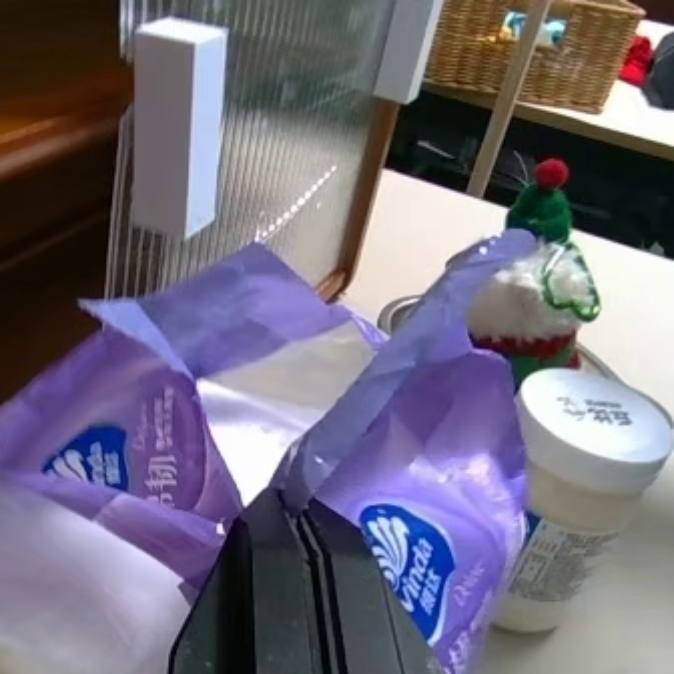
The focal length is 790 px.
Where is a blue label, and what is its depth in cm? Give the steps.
Location: (414, 552)
Opposite edges: (389, 503), (444, 614)
Apparent span = √((444 - 389)² + (614 - 503)²) = 124 px
True span ≈ 2.0 cm
Depth = focal length × true span / apparent span = 790 × 2.0 / 124 = 12.7 cm
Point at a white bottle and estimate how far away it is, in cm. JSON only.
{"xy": [600, 442], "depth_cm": 28.1}
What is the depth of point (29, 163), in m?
0.203
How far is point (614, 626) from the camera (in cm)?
34.4
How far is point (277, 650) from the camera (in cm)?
7.3
